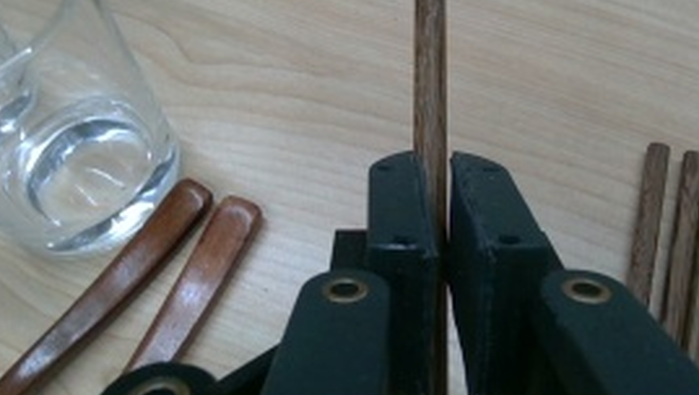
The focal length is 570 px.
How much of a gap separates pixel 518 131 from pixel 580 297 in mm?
143

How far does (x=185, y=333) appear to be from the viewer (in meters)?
0.177

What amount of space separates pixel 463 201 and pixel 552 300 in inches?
0.92

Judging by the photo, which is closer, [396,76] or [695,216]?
[695,216]

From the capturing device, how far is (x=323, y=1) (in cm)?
25.0

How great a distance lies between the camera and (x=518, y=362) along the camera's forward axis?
78 mm

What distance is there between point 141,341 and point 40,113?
7.3 cm

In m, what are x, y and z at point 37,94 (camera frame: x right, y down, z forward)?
(-0.077, -0.026, 0.143)

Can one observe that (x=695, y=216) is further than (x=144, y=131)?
No

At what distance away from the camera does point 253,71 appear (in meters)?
0.234

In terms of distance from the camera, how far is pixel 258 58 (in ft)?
0.777

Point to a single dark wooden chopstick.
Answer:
(430, 9)

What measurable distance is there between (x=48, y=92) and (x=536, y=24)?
180mm

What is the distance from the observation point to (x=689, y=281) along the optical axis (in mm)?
163

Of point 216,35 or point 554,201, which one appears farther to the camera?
point 216,35

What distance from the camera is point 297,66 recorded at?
0.761ft

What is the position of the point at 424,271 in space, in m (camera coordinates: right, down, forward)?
(0.010, 0.010, 0.077)

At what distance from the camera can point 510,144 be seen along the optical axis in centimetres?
20.0
